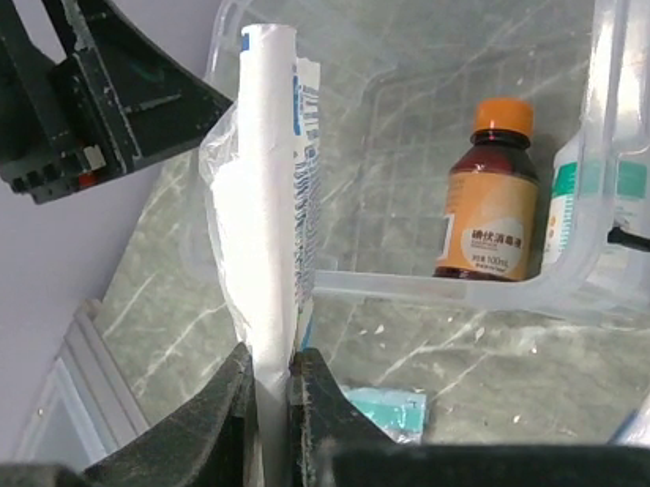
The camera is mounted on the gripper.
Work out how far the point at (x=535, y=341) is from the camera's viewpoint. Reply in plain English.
Along the camera's viewing axis, the point at (x=535, y=341) is 31.4 cm out.
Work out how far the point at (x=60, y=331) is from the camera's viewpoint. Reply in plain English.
Along the camera's viewing axis, the point at (x=60, y=331) is 65.5 cm out.
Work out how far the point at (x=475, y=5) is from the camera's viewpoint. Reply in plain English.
Along the camera's viewing axis, the point at (x=475, y=5) is 38.3 cm out.
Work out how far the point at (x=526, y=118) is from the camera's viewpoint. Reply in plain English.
Along the camera's viewing axis, the point at (x=526, y=118) is 31.4 cm out.
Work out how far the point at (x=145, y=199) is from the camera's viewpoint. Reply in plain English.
Along the camera's viewing axis, the point at (x=145, y=199) is 62.5 cm out.
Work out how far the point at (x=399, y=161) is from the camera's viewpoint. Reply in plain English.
Along the camera's viewing axis, the point at (x=399, y=161) is 39.8 cm out.
